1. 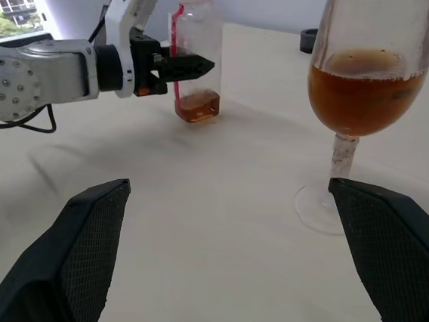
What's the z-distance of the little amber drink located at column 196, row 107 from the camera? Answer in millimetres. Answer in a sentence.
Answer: From the lens, the little amber drink located at column 196, row 107 is about 392 millimetres away.
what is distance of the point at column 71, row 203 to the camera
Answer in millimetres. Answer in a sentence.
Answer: The photo places the point at column 71, row 203 at a depth of 73 millimetres.
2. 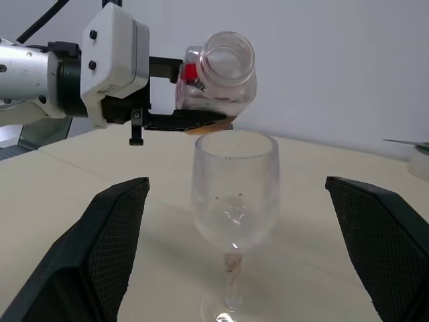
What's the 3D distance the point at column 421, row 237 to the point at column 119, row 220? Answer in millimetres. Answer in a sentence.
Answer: Going straight from the point at column 421, row 237 to the point at column 119, row 220 covers 75 millimetres.
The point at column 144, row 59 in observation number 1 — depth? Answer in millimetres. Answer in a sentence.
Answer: The point at column 144, row 59 in observation number 1 sits 319 millimetres from the camera.
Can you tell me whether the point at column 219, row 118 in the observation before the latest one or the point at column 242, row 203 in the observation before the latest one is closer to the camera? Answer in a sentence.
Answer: The point at column 219, row 118 in the observation before the latest one and the point at column 242, row 203 in the observation before the latest one differ in depth, and the closer of them is the point at column 242, row 203 in the observation before the latest one.
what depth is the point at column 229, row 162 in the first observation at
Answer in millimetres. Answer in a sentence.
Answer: The z-distance from the camera to the point at column 229, row 162 in the first observation is 354 millimetres.
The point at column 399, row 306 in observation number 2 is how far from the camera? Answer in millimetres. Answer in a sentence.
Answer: The z-distance from the camera to the point at column 399, row 306 in observation number 2 is 63 millimetres.
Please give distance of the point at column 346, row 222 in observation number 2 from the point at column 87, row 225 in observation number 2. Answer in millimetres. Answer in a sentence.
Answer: The estimated distance from the point at column 87, row 225 in observation number 2 to the point at column 346, row 222 in observation number 2 is 81 millimetres.
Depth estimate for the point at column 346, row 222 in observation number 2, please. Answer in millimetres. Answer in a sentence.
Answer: Looking through the camera, the point at column 346, row 222 in observation number 2 is about 89 millimetres away.
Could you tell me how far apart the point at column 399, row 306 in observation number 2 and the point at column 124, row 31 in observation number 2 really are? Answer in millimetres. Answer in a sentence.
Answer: As the crow flies, the point at column 399, row 306 in observation number 2 to the point at column 124, row 31 in observation number 2 is 178 millimetres.
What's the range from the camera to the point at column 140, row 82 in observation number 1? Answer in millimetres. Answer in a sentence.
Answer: The point at column 140, row 82 in observation number 1 sits 326 millimetres from the camera.
